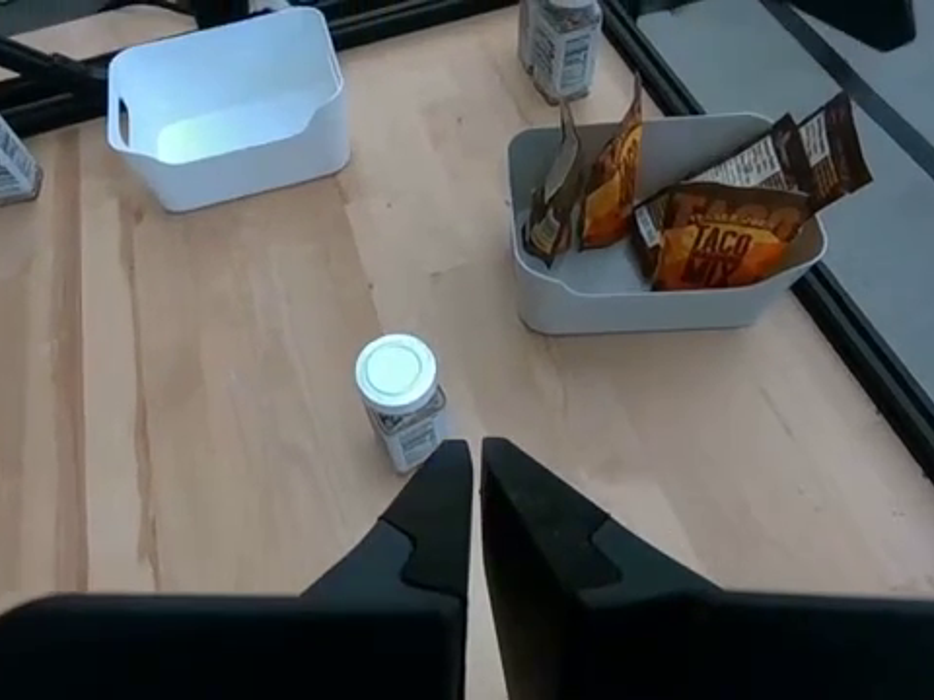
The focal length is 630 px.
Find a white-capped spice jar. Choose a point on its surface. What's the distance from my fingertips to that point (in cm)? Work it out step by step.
Where the fingertips would meet: pixel (473, 460), depth ≈ 10.9 cm
White-capped spice jar: pixel (397, 368), depth ≈ 34.4 cm
Forward = object depth − fingertip depth = 34.4 − 10.9 = 23.5 cm
Right of the fingertips ≈ -1.8 cm
Down from the fingertips ≈ -1.0 cm
Distance = √(forward² + right² + down²) = √(23.5² + (-1.8)² + (-1.0)²) = 23.6 cm
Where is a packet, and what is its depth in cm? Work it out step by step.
Position in the image: (553, 197)
Edges: (539, 258), (576, 131)
Span in the image = √((576 − 539)² + (258 − 131)²) = 132 px
Actual span ≈ 9.8 cm
Distance from the camera = focal length × actual span / span in the image = 630 × 9.8 / 132 = 46.8 cm
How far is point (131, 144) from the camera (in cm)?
54.3
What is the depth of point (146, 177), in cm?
52.4
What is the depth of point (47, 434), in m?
0.467
